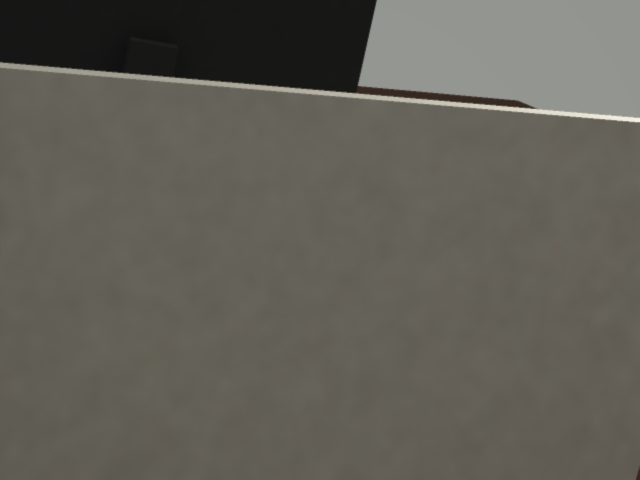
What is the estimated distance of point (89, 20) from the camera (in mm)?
1860

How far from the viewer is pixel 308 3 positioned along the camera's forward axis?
6.244ft

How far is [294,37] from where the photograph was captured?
1912mm

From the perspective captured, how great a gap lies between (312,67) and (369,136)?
0.340 meters

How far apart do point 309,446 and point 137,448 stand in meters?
0.208

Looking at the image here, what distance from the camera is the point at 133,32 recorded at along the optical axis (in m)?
1.874

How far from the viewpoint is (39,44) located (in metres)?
1.857

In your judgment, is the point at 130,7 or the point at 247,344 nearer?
the point at 247,344

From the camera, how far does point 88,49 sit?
1870 millimetres

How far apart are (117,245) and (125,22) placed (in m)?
0.459

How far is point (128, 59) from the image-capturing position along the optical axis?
1856mm

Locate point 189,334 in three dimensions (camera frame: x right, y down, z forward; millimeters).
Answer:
(-126, 91, 1569)

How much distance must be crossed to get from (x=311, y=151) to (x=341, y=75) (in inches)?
14.98

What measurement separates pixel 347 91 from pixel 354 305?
1.201 ft

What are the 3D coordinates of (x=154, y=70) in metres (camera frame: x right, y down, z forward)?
(-0.190, -0.194, 1.865)

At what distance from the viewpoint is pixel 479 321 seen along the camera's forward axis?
1780 mm

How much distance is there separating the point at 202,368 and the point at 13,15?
1.674ft

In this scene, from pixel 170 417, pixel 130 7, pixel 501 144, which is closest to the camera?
pixel 170 417

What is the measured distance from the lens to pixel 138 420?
1570mm

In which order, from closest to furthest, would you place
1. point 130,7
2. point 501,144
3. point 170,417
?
point 170,417 < point 501,144 < point 130,7

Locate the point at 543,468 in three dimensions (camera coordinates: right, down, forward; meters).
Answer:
(0.264, 0.270, 1.922)

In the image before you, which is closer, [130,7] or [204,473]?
[204,473]
